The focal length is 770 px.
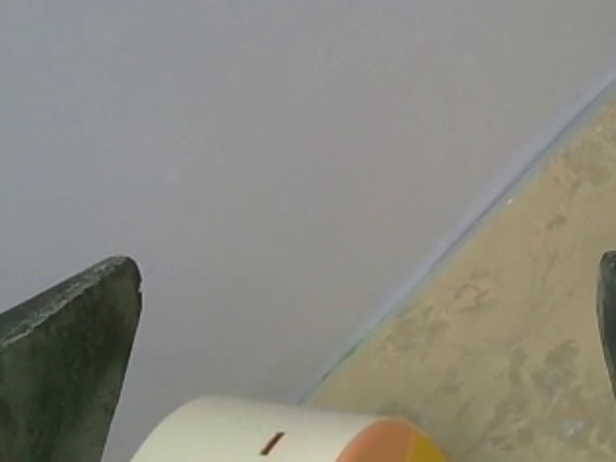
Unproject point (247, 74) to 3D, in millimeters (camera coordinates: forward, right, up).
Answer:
(682, -53, 139)

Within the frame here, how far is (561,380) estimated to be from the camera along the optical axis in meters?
0.728

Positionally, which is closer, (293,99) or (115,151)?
(115,151)

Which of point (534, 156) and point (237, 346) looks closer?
point (237, 346)

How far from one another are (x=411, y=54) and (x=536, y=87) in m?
0.200

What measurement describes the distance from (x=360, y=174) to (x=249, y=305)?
0.562ft

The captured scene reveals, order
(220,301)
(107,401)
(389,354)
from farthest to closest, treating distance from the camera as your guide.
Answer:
(389,354) > (220,301) > (107,401)

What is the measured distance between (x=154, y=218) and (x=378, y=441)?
287 mm

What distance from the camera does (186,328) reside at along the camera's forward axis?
2.513 ft

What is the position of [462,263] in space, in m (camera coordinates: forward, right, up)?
(0.869, 0.176, -0.037)

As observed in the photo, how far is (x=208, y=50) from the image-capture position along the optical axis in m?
0.653

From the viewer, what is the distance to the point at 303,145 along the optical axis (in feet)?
2.440

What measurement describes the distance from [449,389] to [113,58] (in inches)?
17.69

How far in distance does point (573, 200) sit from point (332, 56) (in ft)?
1.092

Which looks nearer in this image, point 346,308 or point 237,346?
point 237,346

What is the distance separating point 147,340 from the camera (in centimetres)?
74.9

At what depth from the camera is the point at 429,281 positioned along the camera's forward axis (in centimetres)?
87.7

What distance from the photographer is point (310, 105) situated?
28.67 inches

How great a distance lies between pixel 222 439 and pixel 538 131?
548 millimetres

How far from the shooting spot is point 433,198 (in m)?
0.863

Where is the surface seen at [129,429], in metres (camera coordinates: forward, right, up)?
(0.783, -0.167, -0.186)

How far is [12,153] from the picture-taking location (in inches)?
24.16

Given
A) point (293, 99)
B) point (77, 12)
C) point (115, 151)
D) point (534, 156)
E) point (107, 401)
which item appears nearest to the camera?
point (107, 401)
